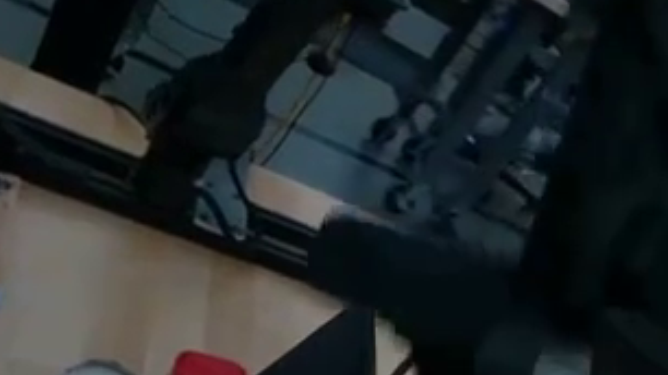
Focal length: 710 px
* **sensor-to-surface at (x=118, y=162) distance (centimetres):** 71
* **closest between the surface at (x=636, y=341) and the surface at (x=247, y=70):** surface at (x=636, y=341)
* **distance the surface at (x=280, y=134) to the surface at (x=383, y=144) (centimetres):** 63
* **camera depth of the surface at (x=383, y=144) (centimetres):** 322
